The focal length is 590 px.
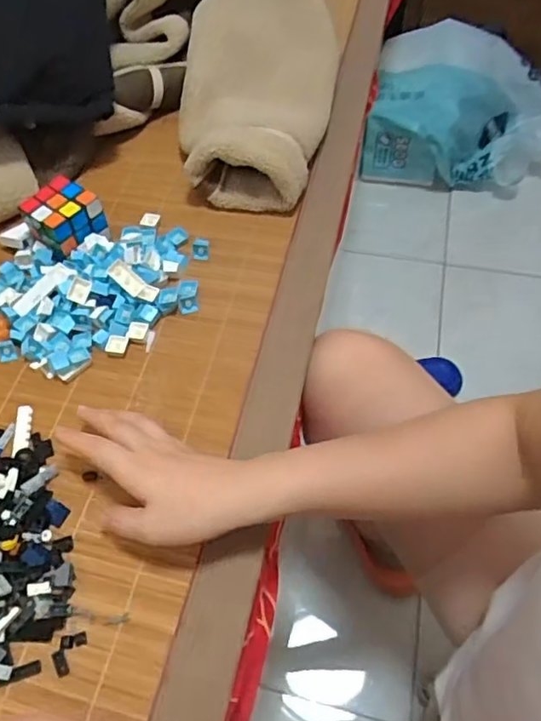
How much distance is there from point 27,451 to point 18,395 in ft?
0.203

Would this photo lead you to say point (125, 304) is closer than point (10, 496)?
No

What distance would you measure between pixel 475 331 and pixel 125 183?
0.723 m

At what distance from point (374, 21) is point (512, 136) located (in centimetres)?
47.8

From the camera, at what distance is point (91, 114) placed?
25.64 inches

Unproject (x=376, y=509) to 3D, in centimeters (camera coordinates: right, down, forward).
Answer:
(7.3, 10.2, 41.6)

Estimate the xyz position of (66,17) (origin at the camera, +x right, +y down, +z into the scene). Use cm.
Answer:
(-23.9, -40.2, 66.0)

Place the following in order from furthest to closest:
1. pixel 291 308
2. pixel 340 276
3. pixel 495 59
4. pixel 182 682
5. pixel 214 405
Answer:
pixel 495 59, pixel 340 276, pixel 291 308, pixel 214 405, pixel 182 682

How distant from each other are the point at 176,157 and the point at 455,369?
0.620 metres

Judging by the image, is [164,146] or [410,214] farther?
[410,214]

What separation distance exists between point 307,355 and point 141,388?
16.1 cm

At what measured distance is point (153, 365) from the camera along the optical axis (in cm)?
54.0

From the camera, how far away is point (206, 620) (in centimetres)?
41.8

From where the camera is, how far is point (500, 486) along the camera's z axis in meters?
0.411

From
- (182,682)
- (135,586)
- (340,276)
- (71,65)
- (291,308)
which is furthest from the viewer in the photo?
(340,276)

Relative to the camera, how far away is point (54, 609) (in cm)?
42.4

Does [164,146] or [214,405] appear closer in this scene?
[214,405]

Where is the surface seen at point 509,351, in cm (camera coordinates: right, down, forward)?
(43.3, -2.0, 109.7)

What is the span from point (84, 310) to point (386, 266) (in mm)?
814

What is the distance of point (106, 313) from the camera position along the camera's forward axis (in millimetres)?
562

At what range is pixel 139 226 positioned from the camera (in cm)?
62.7

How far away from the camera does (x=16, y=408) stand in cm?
51.6

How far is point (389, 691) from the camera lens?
0.819 meters
